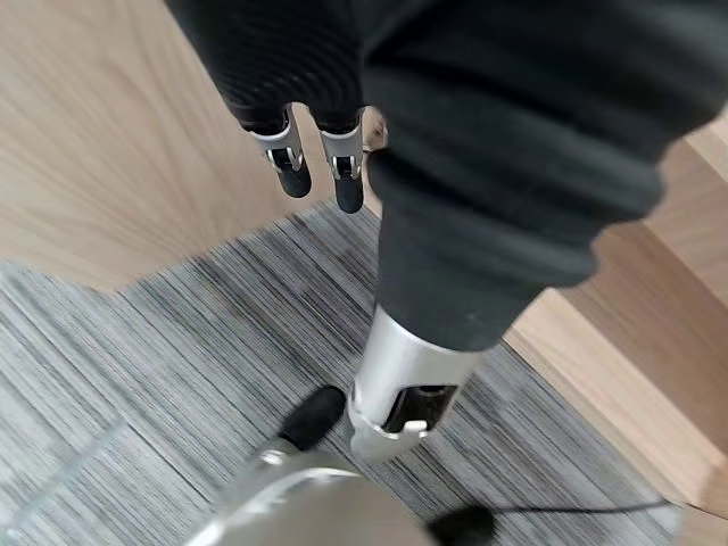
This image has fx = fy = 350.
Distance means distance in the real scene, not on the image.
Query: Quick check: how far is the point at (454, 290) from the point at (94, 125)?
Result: 30.7cm
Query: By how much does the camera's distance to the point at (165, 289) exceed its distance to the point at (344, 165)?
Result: 40.8cm
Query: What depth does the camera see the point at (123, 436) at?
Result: 51.5cm
